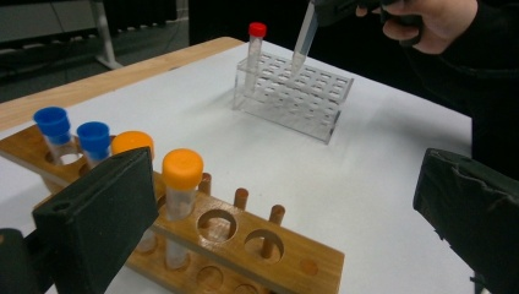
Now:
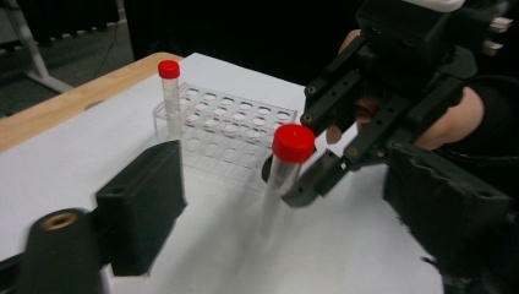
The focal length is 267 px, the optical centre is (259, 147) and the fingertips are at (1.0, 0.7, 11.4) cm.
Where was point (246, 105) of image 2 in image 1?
[310, 71]
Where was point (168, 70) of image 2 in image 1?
[258, 29]
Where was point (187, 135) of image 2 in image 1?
[262, 87]
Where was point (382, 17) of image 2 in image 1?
out of view
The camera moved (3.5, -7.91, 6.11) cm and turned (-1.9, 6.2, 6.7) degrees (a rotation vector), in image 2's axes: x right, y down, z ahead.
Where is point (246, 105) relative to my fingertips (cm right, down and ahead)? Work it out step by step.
Match in image 1: (310, 71)
Lens distortion: small
With the camera's turn undone = (310, 71) rotated by (1.9, -6.2, -6.7) degrees = (271, 59)
Disparity in y = 59 - 105 = -46 px
Pixels from centre = 59 - 147 = -88 px
Depth = (focal length × move down - pixels from centre × move ahead) / disparity = (267 × (-7.91) - (-88) × 6.11) / (-46) = (-2111.97 - (-537.68)) / (-46) = -1574.29 / (-46) = 34.2 cm
Right of the camera = (x - centre x) × depth / focal length = (246 - 259) × 34.2 / 267 = -1.7 cm
Down from the camera = (y - centre y) × depth / focal length = (105 - 147) × 34.2 / 267 = -5.4 cm
Offset = (right, down, depth) - fingertips = (-1.7, -5.4, 34.2) - (1.0, 0.7, 11.4) = (-2.7, -6.1, 22.8) cm
Would the fingertips close on that exact spot? no
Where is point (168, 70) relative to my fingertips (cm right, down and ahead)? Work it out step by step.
Match in image 1: (258, 29)
Lens distortion: small
With the camera's turn undone = (258, 29) rotated by (1.9, -6.2, -6.7) degrees = (214, 20)
Disparity in y = 20 - 70 = -50 px
Pixels from centre = 20 - 147 = -127 px
Depth = (focal length × move down - pixels from centre × move ahead) / disparity = (267 × (-7.91) - (-127) × 6.11) / (-50) = (-2111.97 - (-775.97)) / (-50) = -1336 / (-50) = 26.7 cm
Right of the camera = (x - centre x) × depth / focal length = (168 - 259) × 26.7 / 267 = -9.1 cm
Down from the camera = (y - centre y) × depth / focal length = (70 - 147) × 26.7 / 267 = -7.7 cm
Offset = (right, down, depth) - fingertips = (-9.1, -7.7, 26.7) - (1.0, 0.7, 11.4) = (-10.1, -8.4, 15.3) cm
Would the fingertips close on that exact spot? no
